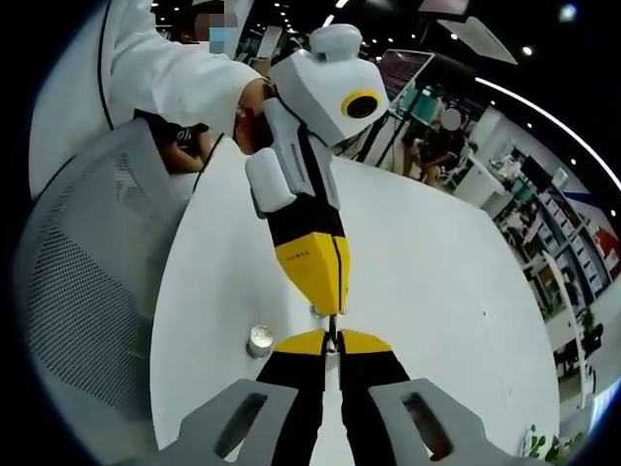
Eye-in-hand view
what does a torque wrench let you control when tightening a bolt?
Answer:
how much torque is applied
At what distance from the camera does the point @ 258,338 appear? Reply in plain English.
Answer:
Along the camera's viewing axis, the point @ 258,338 is 14.5 centimeters out.
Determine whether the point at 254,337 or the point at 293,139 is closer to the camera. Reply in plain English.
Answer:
The nearer to the camera, of the point at 254,337 and the point at 293,139, is the point at 293,139.
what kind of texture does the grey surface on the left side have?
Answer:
a fine mesh-like pattern
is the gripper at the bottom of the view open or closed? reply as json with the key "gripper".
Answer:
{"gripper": "closed"}
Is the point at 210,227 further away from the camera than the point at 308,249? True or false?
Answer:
True
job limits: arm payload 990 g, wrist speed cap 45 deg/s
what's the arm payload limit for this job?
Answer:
the arm payload limit is 990 g.
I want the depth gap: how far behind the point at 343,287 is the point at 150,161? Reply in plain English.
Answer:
Relative to the point at 343,287, the point at 150,161 is further back by 8.8 centimeters.
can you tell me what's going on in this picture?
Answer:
a wrist camera looks down over a white table where a hand is holding a white and yellow gripper-like device, its tip meeting the camera's own gripper, with people and shelves in the background.
